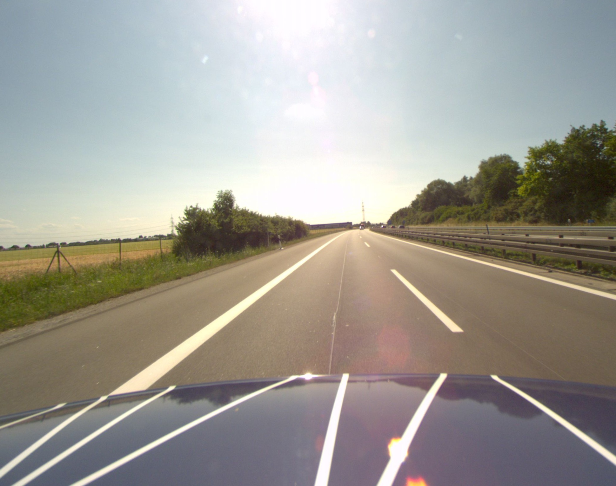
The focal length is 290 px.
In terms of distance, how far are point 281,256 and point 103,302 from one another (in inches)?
404

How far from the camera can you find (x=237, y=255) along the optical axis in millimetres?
18319

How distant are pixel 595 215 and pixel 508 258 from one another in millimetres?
24401

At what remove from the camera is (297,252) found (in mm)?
19543

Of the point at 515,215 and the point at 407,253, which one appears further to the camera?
the point at 515,215

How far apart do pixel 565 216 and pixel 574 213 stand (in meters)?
0.96

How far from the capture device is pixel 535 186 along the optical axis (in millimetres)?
32428

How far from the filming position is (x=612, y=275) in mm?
6309

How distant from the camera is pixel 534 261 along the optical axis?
30.1ft

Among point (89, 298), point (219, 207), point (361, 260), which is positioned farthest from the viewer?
point (219, 207)

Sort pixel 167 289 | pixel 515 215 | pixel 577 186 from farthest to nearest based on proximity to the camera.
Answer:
pixel 515 215, pixel 577 186, pixel 167 289

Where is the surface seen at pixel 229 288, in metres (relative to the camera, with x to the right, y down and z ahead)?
(-2.17, 1.28, 8.71)

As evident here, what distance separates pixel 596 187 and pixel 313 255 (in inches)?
1270

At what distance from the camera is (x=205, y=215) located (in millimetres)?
18017

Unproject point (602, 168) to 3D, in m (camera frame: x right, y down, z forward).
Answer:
(30.98, -7.79, 26.19)

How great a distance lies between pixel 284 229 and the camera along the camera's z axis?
111 ft

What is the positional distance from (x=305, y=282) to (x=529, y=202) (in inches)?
1708

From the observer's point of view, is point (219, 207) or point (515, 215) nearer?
point (219, 207)

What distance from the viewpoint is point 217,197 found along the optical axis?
21.6 meters

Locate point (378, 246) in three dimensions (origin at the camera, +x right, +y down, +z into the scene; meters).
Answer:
(5.96, 0.25, 23.43)

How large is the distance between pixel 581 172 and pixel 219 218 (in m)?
35.7

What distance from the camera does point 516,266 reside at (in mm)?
9800

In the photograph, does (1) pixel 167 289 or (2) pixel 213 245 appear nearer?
(1) pixel 167 289
